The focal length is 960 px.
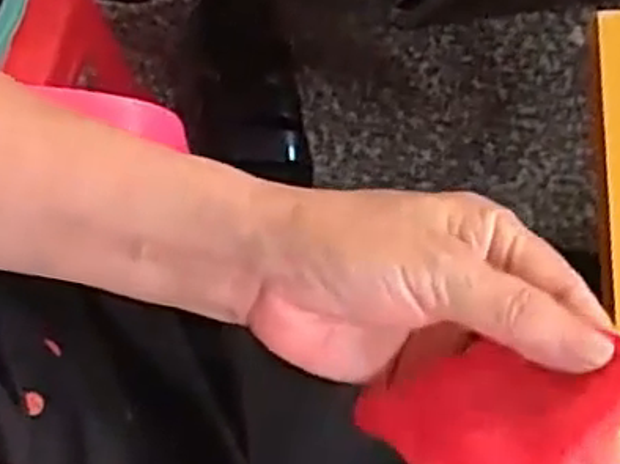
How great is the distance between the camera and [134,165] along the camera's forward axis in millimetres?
328

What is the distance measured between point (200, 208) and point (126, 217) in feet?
0.094

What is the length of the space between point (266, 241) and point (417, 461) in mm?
89

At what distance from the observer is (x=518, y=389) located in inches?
12.22

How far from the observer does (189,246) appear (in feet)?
1.084

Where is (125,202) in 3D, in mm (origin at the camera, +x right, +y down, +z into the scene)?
(-64, -10, 329)

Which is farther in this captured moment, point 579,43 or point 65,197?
point 579,43

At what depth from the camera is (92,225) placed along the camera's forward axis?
337mm

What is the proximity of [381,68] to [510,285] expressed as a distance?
27.66 inches

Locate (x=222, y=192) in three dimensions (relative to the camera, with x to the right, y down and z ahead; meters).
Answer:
(-0.029, -0.013, 0.322)

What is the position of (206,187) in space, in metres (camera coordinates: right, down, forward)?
(-0.035, -0.015, 0.323)

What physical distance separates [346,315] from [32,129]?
0.425 ft

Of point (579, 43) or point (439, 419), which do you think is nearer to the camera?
point (439, 419)

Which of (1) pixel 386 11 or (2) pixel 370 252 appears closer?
(2) pixel 370 252

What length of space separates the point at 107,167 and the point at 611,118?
0.853 ft

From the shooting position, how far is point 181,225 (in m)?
0.327

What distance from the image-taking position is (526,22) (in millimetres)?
1027

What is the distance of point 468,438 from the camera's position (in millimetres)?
313

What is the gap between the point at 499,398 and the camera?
1.021 feet

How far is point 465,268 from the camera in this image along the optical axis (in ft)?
1.014

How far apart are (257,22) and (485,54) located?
242mm
